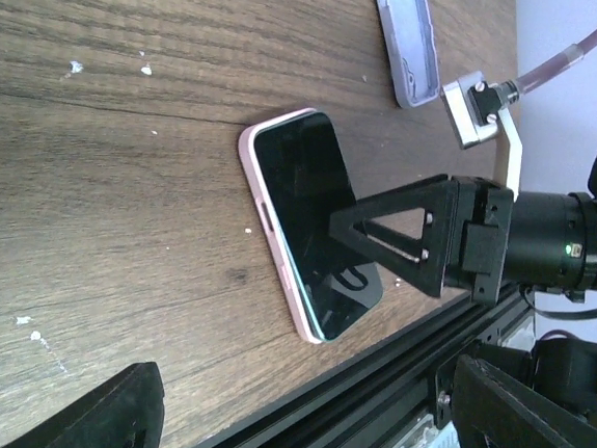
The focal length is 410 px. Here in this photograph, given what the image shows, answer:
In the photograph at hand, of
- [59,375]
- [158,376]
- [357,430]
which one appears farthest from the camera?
[357,430]

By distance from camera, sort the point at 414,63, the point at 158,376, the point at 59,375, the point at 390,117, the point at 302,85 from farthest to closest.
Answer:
the point at 414,63
the point at 390,117
the point at 302,85
the point at 59,375
the point at 158,376

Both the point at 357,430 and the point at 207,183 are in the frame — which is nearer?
the point at 207,183

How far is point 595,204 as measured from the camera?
232 millimetres

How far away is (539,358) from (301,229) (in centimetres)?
32.7

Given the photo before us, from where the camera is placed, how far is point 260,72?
0.257 m

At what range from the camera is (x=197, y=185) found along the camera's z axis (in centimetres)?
22.4

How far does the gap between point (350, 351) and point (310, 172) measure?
5.95 inches

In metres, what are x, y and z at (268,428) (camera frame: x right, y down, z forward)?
(-0.020, 0.135, 0.264)

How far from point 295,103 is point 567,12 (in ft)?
2.008

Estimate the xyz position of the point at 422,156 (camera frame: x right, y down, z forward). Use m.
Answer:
(0.125, -0.068, 0.412)

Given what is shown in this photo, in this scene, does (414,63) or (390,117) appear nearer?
(390,117)

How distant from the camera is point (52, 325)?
0.564 ft

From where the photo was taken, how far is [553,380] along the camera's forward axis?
384 millimetres

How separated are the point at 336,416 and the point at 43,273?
23.8 centimetres

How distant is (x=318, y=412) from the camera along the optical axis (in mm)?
301

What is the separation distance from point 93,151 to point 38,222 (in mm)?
39

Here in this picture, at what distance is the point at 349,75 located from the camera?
324mm

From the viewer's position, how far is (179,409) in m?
0.214

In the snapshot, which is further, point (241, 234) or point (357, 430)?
point (357, 430)

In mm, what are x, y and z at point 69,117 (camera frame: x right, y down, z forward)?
(-100, -46, 178)

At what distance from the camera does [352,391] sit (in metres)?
0.332

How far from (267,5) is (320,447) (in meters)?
0.306
